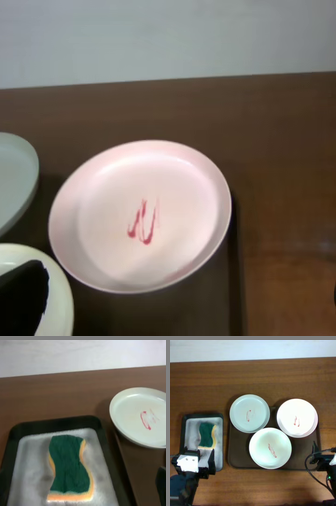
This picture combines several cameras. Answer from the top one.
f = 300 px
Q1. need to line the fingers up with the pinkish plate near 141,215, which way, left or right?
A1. From what I can see, left.

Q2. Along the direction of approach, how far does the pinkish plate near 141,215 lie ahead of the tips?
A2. Roughly 20.4 centimeters.

